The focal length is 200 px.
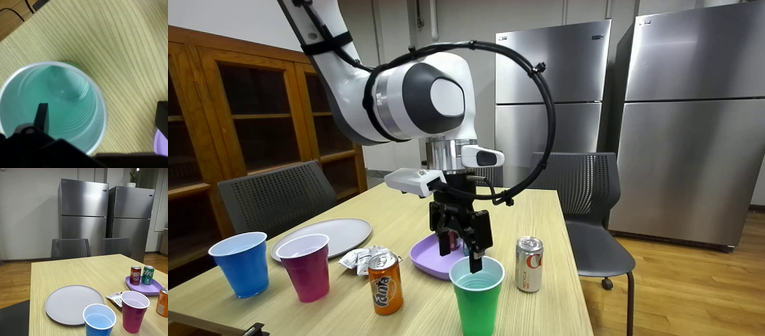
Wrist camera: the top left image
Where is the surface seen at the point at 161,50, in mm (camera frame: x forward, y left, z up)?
(264, -96, 42)

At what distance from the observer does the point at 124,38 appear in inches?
10.32

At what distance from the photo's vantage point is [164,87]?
0.903 feet

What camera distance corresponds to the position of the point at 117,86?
278mm

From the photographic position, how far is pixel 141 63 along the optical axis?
0.269m

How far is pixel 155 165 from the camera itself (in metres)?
0.092

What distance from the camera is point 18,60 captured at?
27.5 cm

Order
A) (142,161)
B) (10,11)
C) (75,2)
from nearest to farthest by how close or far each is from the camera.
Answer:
1. (142,161)
2. (75,2)
3. (10,11)

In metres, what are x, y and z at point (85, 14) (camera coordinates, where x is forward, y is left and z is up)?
(0.256, -0.001, 0.087)

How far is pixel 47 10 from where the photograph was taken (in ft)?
0.844

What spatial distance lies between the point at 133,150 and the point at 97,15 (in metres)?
0.196

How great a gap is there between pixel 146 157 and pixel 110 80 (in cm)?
18.3

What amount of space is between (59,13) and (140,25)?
10.2cm

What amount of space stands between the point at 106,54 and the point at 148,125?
0.116 metres

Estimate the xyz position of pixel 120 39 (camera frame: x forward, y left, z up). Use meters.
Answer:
(0.262, -0.045, 0.057)

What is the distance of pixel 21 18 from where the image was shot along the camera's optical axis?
95.7 cm

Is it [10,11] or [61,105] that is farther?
[10,11]

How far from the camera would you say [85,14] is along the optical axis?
25.7 cm

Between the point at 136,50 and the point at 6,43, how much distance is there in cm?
17.4

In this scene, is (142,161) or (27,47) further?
(27,47)

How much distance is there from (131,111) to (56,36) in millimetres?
146

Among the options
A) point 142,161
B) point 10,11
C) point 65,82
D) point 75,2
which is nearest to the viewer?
point 142,161
